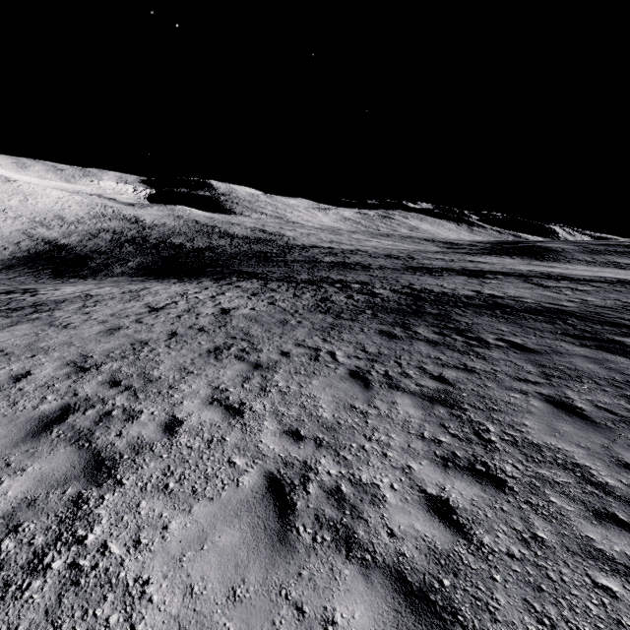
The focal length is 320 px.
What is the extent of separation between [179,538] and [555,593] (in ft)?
11.8

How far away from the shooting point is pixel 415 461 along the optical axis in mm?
4605

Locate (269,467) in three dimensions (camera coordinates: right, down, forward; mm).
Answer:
(-632, 2099, 4348)

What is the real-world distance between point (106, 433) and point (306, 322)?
8676 millimetres

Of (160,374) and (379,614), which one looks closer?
(379,614)

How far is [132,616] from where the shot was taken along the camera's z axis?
253cm

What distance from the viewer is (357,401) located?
635 cm

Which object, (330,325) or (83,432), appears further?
(330,325)

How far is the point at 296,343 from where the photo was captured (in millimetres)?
10055

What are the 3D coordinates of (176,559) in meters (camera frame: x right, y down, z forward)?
(-1.32, 2.33, 3.00)

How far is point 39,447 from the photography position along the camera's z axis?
176 inches

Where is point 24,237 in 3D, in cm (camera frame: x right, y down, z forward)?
(-6268, -1665, 6788)

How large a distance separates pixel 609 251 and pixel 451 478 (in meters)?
92.4

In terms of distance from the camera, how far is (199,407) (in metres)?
5.83

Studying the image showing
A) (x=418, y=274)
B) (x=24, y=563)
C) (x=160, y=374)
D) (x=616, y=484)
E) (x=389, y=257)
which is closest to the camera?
(x=24, y=563)

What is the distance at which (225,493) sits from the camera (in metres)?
3.84

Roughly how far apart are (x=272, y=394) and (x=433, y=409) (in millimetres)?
3214

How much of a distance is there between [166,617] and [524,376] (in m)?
8.19

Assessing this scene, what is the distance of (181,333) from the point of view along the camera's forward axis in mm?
10625

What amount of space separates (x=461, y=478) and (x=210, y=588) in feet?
10.8

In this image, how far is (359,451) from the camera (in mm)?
4781

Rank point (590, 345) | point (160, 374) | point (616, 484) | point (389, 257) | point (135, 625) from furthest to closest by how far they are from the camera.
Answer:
point (389, 257)
point (590, 345)
point (160, 374)
point (616, 484)
point (135, 625)

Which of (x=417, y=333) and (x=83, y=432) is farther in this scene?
(x=417, y=333)
